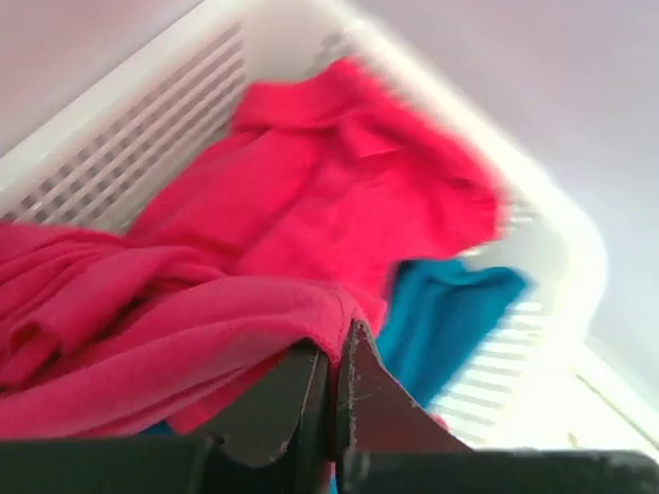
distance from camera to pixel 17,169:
9in
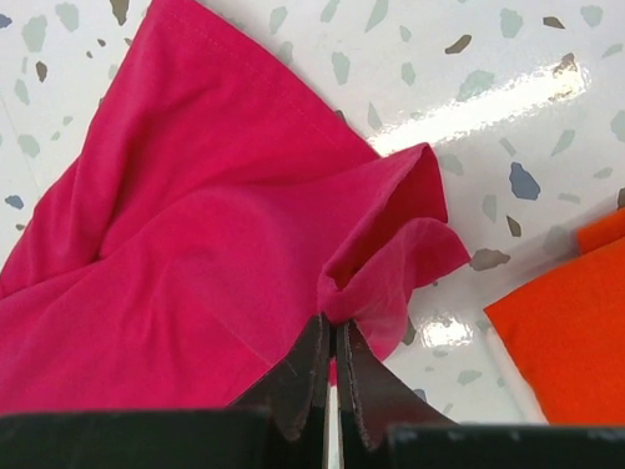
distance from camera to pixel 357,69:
11in
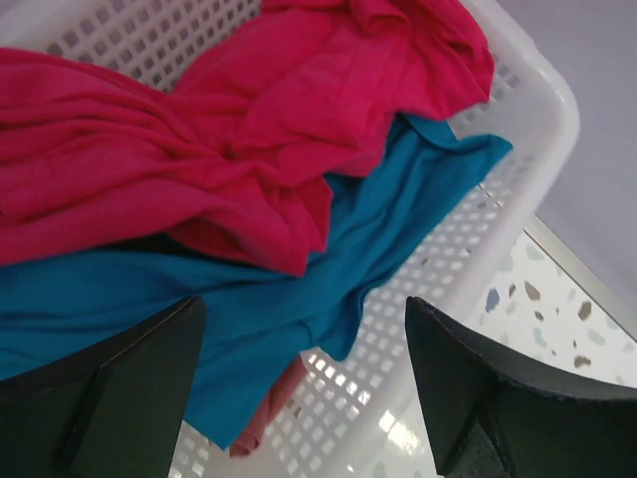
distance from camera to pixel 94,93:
7in
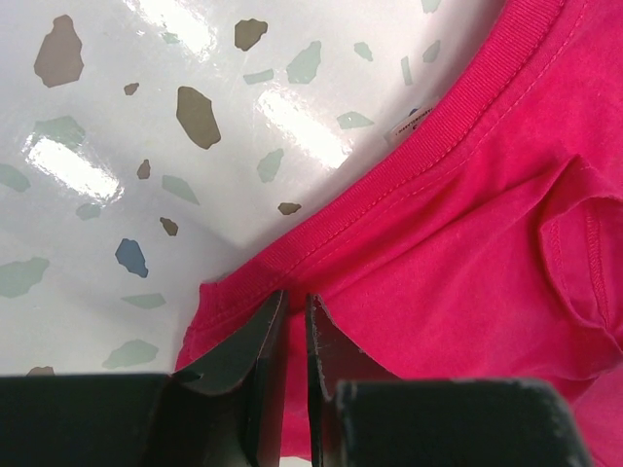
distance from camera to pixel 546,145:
7in
